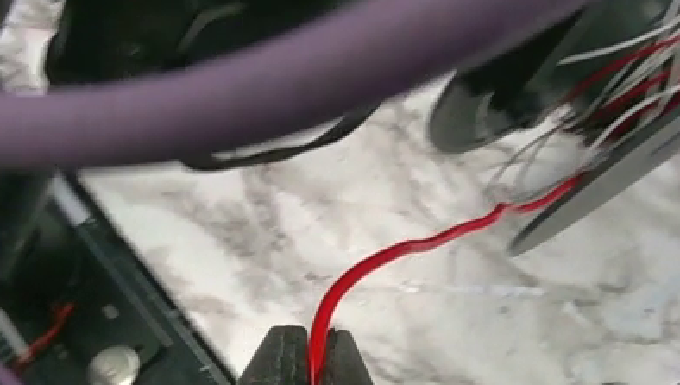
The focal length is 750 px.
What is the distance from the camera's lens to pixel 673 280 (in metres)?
0.440

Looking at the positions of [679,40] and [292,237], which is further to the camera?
[292,237]

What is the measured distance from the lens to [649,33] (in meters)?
0.291

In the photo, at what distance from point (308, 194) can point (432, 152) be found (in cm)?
8.5

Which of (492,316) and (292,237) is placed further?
(292,237)

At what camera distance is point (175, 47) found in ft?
0.435

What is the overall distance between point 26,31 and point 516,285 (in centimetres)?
40.4

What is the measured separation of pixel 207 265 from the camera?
48.0 centimetres

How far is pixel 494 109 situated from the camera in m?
0.222

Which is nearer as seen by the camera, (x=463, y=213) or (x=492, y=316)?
(x=492, y=316)

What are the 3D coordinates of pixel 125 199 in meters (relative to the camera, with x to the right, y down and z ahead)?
(-0.145, 0.005, 0.507)

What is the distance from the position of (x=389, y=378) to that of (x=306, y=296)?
0.239 feet

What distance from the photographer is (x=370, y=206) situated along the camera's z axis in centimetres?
48.3

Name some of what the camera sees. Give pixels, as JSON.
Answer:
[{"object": "red cable", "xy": [420, 249]}]

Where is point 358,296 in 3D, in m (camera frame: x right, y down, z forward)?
(0.011, 0.064, 0.460)

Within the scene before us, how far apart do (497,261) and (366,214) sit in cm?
8.7

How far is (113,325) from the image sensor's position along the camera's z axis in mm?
466

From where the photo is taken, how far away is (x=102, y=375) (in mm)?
450
